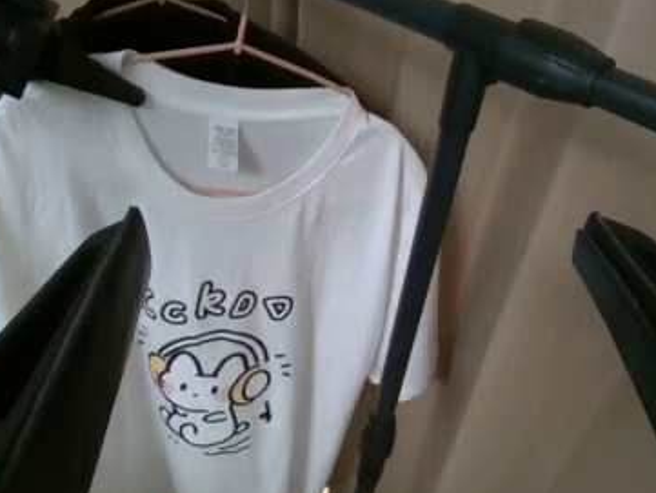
Query: Verify: the spot at pixel (0, 39) has smaller depth from the camera than the spot at pixel (197, 126).
1: No
2: Yes
Result: 2
Query: Along the viewing direction, how far away is the spot at pixel (302, 55)?
1: 121.7 cm
2: 62.2 cm
Result: 2
Query: What's the distance to the spot at pixel (126, 139) from the camera position?
1: 58.2 cm
2: 193.5 cm
3: 106.2 cm
Result: 1
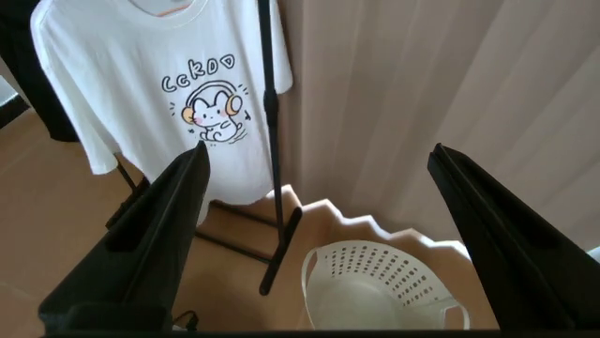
Query: Verify: the spot at pixel (235, 323) has smaller depth from the camera than the spot at pixel (322, 238).
1: No
2: Yes
Result: 2
Query: Along the viewing direction, how far away is the spot at pixel (22, 242)?
1: 1052.8 cm
2: 521.5 cm
3: 128.0 cm
4: 258.4 cm
Result: 3
Query: What's the distance to the spot at pixel (306, 229) from the camera position?
1: 82.4 cm
2: 130.7 cm
3: 207.2 cm
Result: 2
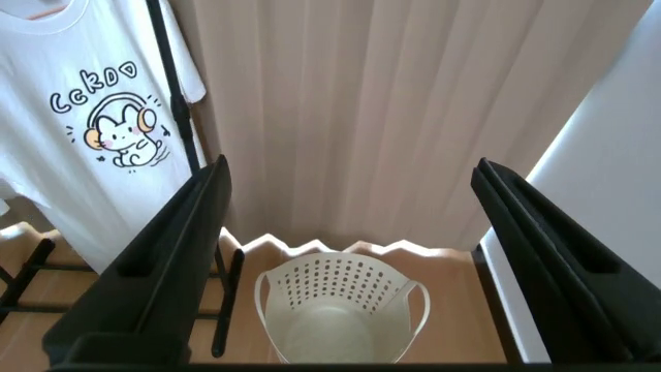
Query: Along the viewing direction, how far away is the spot at pixel (38, 241)?
1: 58.4 cm
2: 122.4 cm
3: 13.3 cm
4: 27.8 cm
Result: 2
Query: What's the distance to the spot at pixel (225, 267) from the camera position?
1: 126.6 cm
2: 65.8 cm
Result: 1
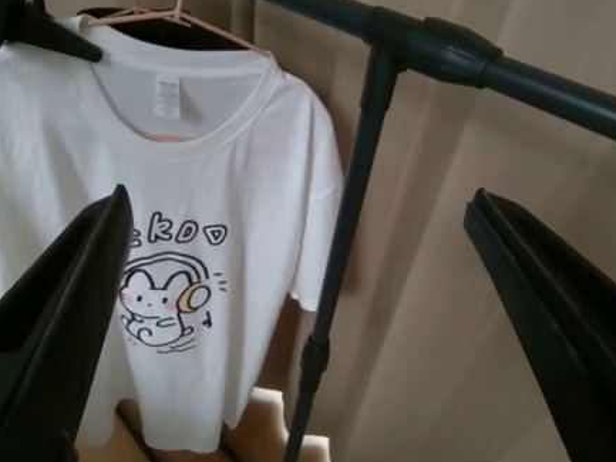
Query: Along the viewing direction, how far away is the spot at pixel (192, 37)?
1: 25.9 cm
2: 56.8 cm
Result: 2
Query: What's the distance to the spot at pixel (426, 33) from the camera position?
1: 28.3 cm
2: 15.5 cm
Result: 1
